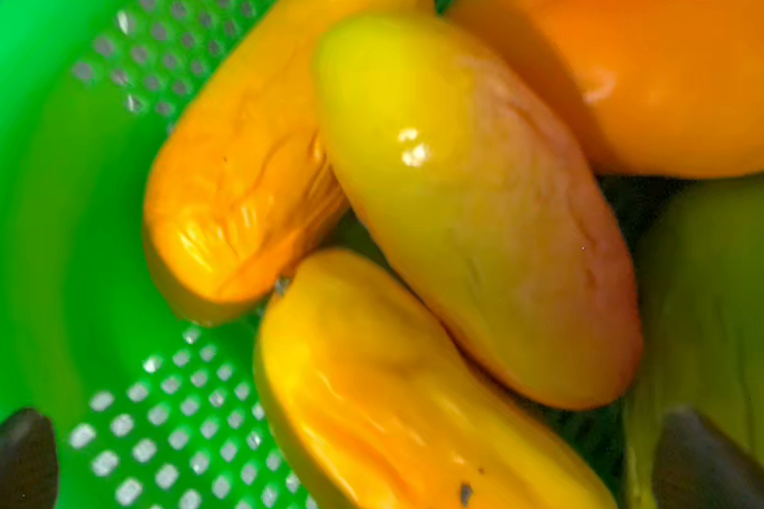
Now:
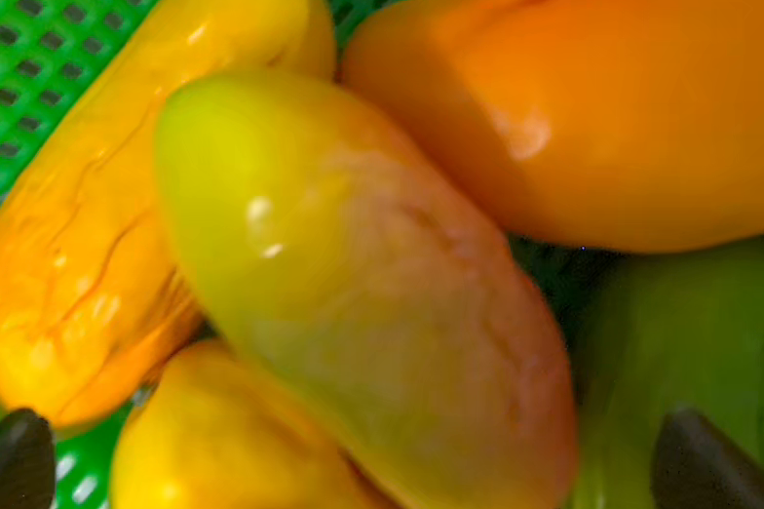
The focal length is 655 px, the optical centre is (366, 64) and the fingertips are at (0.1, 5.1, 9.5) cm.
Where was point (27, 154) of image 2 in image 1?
[192, 91]
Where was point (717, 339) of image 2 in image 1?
[756, 252]
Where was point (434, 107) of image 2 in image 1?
[520, 60]
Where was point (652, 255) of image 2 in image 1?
[700, 181]
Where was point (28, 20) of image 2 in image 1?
out of view
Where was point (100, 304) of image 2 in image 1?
[259, 200]
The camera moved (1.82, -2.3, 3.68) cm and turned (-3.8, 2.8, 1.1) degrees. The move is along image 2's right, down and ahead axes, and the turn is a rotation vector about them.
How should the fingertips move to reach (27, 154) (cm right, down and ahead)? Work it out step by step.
Match in image 1: (192, 91)
Lens distortion: small
With the camera's turn undone = (192, 91) rotated by (3.8, -2.8, -1.1) degrees = (158, 51)
Disparity in x = 158 − 27 = 131 px
Pixels from centre = 158 − 366 = -208 px
Depth = (focal length × move right − pixels from centre × move ahead) / disparity = (655 × 1.82 − (-208) × 3.68) / 131 = (1192.1 − (-765.44)) / 131 = 1957.54 / 131 = 14.9 cm
Right of the camera ≈ -7.6 cm
Down from the camera ≈ 1.9 cm
Offset = (right, down, depth) − fingertips = (-7.6, 1.9, 14.9) − (0.1, 5.1, 9.5) = (-7.7, -3.2, 5.4) cm
Between the fingers? no
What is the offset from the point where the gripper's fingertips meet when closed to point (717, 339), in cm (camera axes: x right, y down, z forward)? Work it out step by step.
Match in image 1: (756, 252)
Lens distortion: small
With the camera's turn undone = (756, 252) rotated by (3.8, -2.8, -1.1) degrees = (711, 195)
Disparity in y = 195 − 339 = -144 px
Pixels from centre = 195 − 64 = 131 px
Depth = (focal length × move down − pixels from centre × move ahead) / disparity = (655 × (-2.3) − 131 × 3.68) / (-144) = (-1506.5 − 482.08) / (-144) = -1988.58 / (-144) = 13.8 cm
Right of the camera ≈ 7.4 cm
Down from the camera ≈ 5.4 cm
Offset = (right, down, depth) − fingertips = (7.4, 5.4, 13.8) − (0.1, 5.1, 9.5) = (7.3, 0.3, 4.3) cm
Between the fingers? no
